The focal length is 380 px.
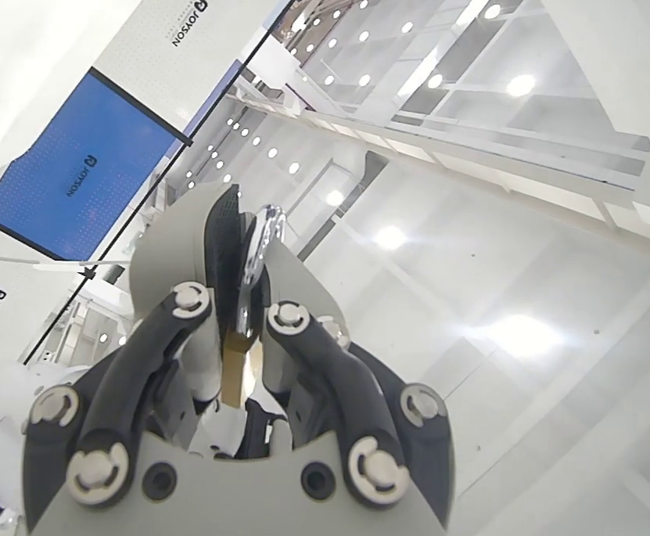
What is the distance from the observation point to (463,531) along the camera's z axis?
19.809 ft

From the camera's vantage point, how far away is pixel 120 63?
230.5cm

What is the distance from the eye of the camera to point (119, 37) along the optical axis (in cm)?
222.4

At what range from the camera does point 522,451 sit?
5.907 m

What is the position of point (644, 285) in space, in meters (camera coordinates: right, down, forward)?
(4.089, 0.212, 5.469)

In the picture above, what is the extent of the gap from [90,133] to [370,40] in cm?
1012.0

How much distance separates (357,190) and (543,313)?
15.634 ft

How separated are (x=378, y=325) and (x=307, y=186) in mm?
4378

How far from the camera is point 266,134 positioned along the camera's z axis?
12.008 m

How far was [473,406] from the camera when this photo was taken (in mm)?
6550

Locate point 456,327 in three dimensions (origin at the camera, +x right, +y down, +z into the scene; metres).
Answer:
(2.220, 0.998, 7.109)

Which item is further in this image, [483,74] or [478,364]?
[483,74]

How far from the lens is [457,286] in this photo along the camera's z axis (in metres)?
7.303

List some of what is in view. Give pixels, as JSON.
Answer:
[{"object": "brass lock", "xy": [235, 368]}]

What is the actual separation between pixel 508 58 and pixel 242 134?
26.172 feet

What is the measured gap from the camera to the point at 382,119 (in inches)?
361.79

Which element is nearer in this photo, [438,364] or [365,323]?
[438,364]
